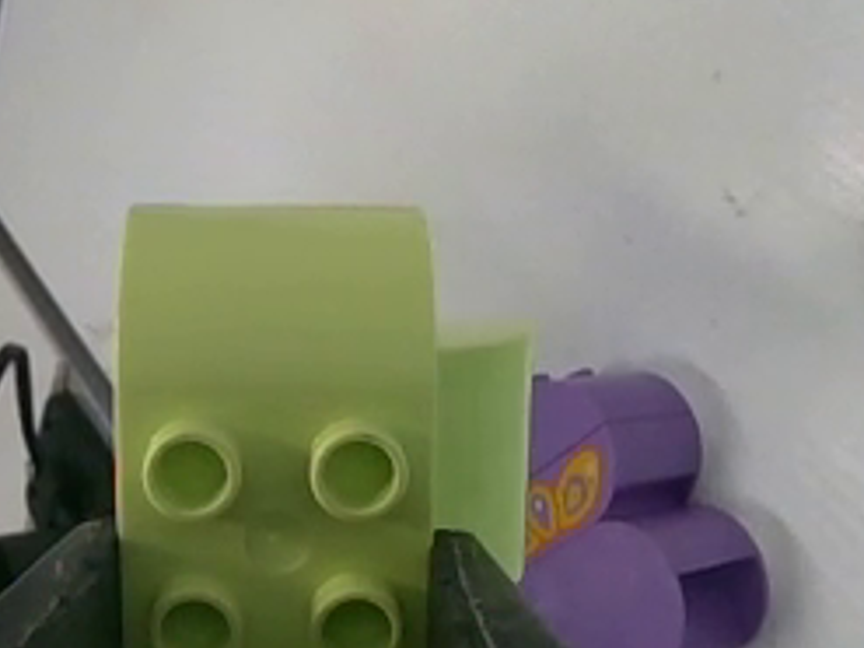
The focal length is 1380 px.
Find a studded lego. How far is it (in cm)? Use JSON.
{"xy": [274, 443], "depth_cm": 13.5}
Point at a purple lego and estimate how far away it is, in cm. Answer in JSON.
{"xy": [645, 527], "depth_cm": 32.3}
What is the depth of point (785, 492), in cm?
32.1
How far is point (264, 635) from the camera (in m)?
0.137
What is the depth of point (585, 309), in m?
0.368
